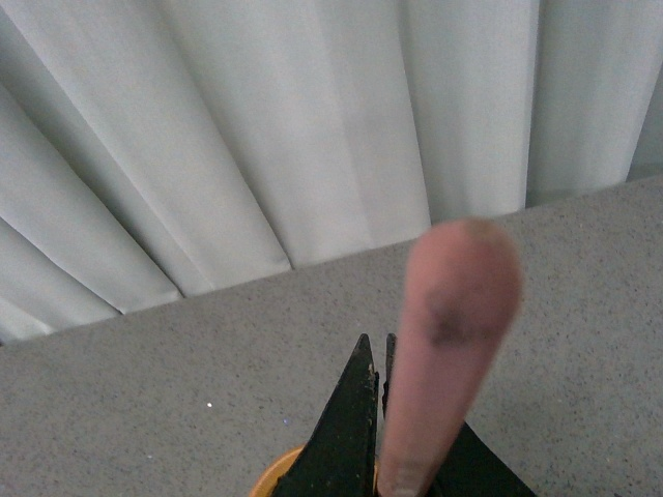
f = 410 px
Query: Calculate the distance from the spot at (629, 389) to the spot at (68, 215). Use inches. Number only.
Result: 19.5
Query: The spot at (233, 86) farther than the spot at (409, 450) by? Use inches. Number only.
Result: 10.5
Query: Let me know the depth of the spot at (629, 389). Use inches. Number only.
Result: 12.1
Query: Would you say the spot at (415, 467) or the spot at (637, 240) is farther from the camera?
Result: spot at (637, 240)
